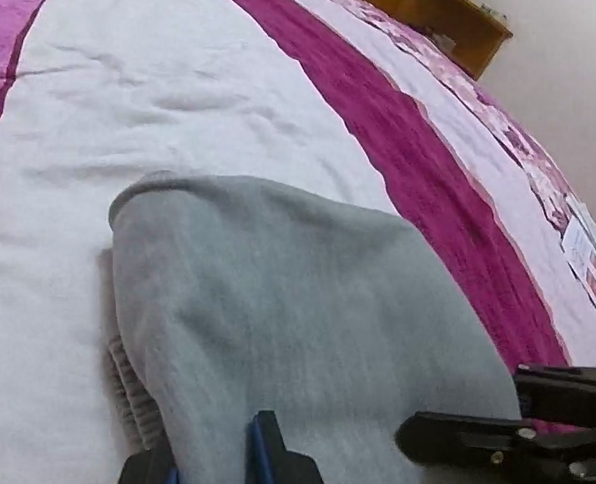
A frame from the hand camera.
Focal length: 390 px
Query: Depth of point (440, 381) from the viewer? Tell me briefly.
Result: Its depth is about 0.137 metres.
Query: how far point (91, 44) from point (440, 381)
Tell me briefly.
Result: Approximately 0.366 metres.
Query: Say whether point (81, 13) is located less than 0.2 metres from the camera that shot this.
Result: No
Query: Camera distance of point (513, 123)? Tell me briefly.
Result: The camera is 0.790 metres from point (513, 123).
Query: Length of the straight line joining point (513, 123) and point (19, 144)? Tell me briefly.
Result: Around 0.929 metres.
